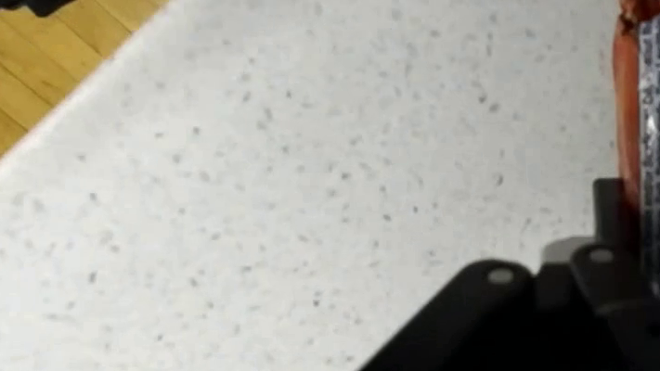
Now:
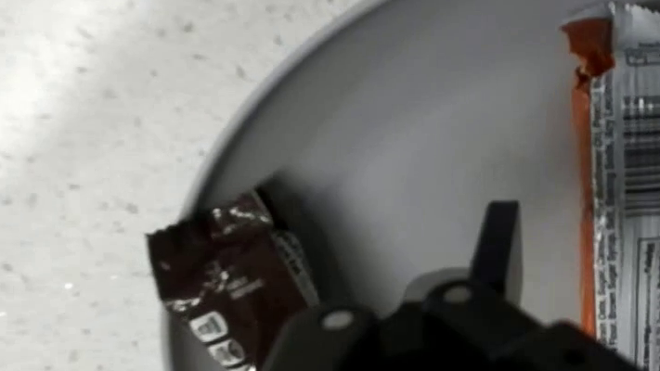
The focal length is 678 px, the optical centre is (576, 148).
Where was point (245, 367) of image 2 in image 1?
out of view
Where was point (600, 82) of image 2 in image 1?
moved
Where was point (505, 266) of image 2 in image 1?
on the gripper
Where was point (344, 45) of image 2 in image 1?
out of view
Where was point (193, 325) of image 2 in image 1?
out of view
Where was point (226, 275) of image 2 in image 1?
out of view
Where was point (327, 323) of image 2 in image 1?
on the gripper
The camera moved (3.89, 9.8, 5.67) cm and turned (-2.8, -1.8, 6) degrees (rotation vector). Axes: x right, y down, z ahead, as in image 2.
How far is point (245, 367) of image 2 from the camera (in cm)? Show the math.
Same point in image 1: out of view, so can't triangulate
Estimated depth ~ 18.1 cm
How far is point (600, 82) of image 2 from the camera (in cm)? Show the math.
Same point in image 1: it moved, so can't triangulate
Estimated depth ~ 17.4 cm
